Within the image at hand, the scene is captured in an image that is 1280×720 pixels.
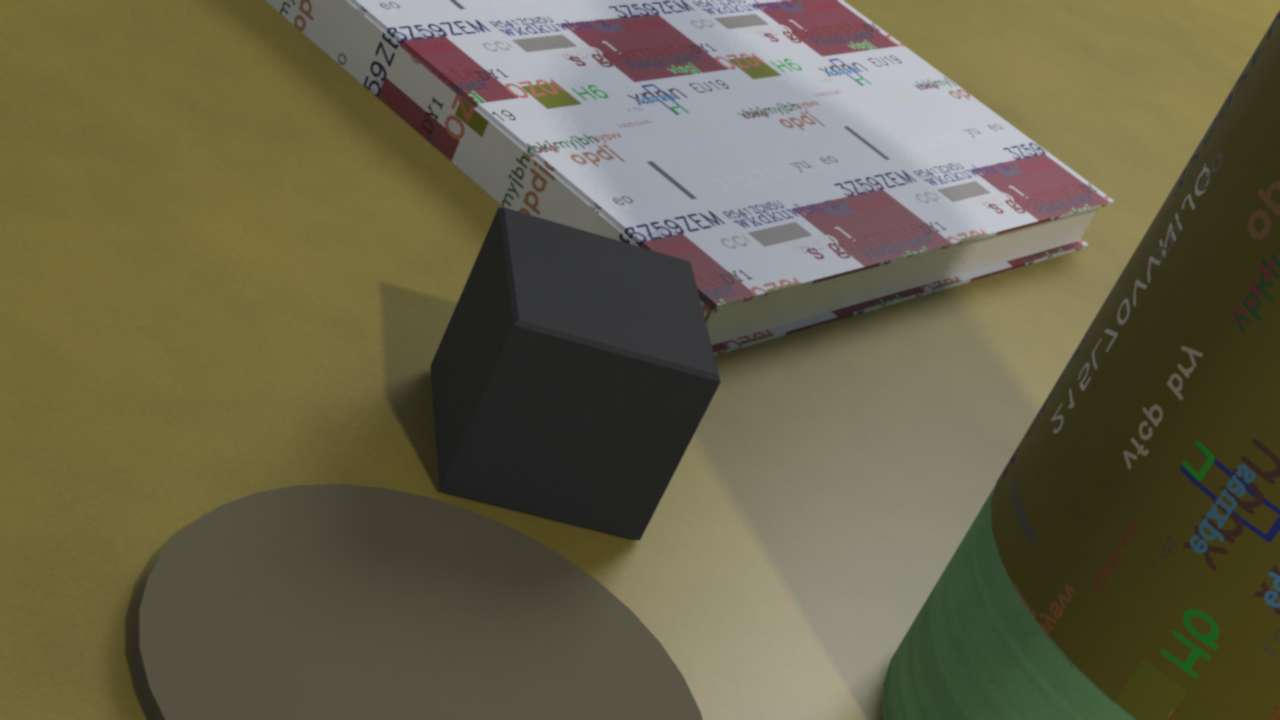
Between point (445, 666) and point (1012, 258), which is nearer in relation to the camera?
point (445, 666)

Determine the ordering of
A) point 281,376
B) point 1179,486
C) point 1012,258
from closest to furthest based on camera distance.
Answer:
point 1179,486
point 281,376
point 1012,258

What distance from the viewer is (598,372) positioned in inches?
14.85

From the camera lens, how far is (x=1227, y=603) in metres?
0.328

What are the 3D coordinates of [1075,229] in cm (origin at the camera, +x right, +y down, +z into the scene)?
(10.6, -3.2, 56.9)

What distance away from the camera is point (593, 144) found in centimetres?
48.3

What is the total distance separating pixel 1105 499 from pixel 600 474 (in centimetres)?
8.9

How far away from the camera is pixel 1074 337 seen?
1.747 ft

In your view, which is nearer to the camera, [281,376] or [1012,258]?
[281,376]

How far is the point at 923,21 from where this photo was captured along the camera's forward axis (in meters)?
0.662

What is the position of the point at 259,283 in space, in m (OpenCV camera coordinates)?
(-0.068, -0.014, 0.418)

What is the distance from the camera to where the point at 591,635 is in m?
0.366

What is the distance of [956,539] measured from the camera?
44.1cm

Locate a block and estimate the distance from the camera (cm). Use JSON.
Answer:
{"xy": [570, 376], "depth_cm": 37.7}

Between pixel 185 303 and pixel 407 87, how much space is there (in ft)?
0.330

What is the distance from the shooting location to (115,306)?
0.395m

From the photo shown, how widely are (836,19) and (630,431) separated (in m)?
0.238

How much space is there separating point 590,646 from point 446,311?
9.4cm
